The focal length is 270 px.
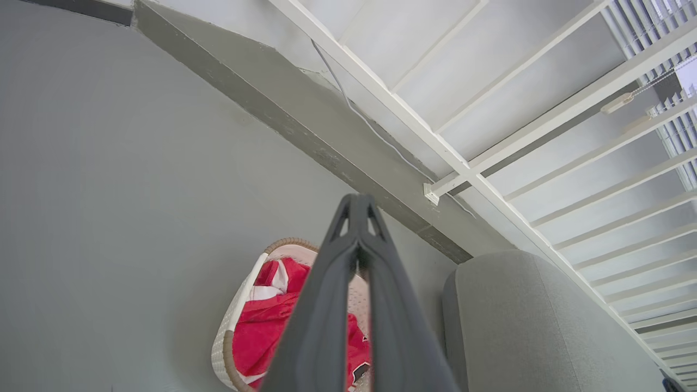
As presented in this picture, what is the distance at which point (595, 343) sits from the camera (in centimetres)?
50.7

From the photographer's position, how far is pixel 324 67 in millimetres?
913

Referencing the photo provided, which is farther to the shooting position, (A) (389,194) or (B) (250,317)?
(A) (389,194)

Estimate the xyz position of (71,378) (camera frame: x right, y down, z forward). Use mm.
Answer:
(-332, 233, 288)

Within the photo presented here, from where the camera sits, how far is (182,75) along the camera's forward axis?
0.633 meters

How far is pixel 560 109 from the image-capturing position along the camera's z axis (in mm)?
718

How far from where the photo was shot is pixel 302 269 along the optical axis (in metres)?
0.474

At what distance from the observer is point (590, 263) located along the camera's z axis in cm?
108.7

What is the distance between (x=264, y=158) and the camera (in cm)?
66.3

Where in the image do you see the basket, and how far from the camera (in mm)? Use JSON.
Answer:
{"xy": [231, 322], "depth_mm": 314}

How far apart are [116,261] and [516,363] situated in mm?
740

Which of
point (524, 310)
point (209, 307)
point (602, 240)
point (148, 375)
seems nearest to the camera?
point (148, 375)

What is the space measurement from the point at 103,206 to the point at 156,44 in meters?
0.448

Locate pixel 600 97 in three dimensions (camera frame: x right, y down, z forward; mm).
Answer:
(674, -234, 662)

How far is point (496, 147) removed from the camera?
83.0 centimetres

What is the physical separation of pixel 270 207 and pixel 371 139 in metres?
0.467

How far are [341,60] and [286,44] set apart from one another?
24.6 centimetres

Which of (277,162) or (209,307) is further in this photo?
(277,162)
